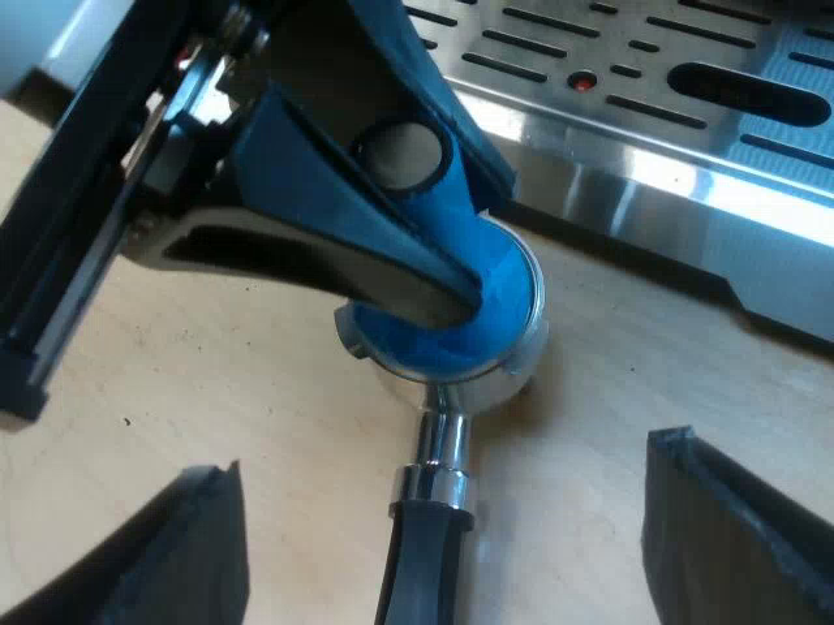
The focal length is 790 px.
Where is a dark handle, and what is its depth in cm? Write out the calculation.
Position in the image: (426, 537)
Endpoints: (387, 560), (456, 571)
Size in the image = √((456 − 387)² + (571 − 560)²) = 70 px
Real size ≈ 2.0 cm
Distance = focal length × real size / size in the image = 790 × 2.0 / 70 = 22.6 cm
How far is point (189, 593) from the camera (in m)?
0.09
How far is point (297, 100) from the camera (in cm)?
19.2
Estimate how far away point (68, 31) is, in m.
0.14
